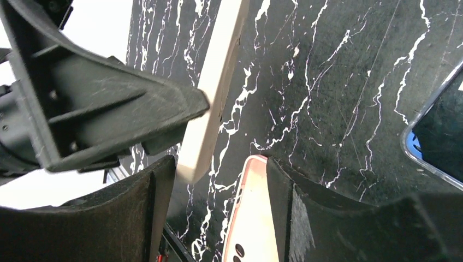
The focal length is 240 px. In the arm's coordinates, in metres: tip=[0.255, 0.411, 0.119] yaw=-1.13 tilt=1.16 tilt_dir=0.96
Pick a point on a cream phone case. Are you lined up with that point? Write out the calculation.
Cream phone case: pixel (201, 133)
Spot straight below the gripper: (219, 161)
Offset right in the picture ≈ 0.007 m (measured in the arm's xy plane; from this camera angle, the point appears left of the landing spot)
Offset up in the picture ≈ 0.017 m
Picture right, in the arm's axes = (cos(yaw), sin(yaw)) = (cos(-1.13), sin(-1.13)) = (0.427, -0.904)
Picture up, in the arm's axes = (-sin(yaw), cos(yaw)) = (0.904, 0.427)
Move = offset right * picture right + offset up * picture up = 0.007 * (0.427, -0.904) + 0.017 * (0.904, 0.427) = (0.018, 0.001) m
Target = tip + move = (0.255, 0.411) + (0.018, 0.001) = (0.273, 0.412) m
Length of the move = sqrt(0.018^2 + 0.001^2) = 0.018 m
Lined up (within 0.02 m)? 0.018 < 0.02, so yes
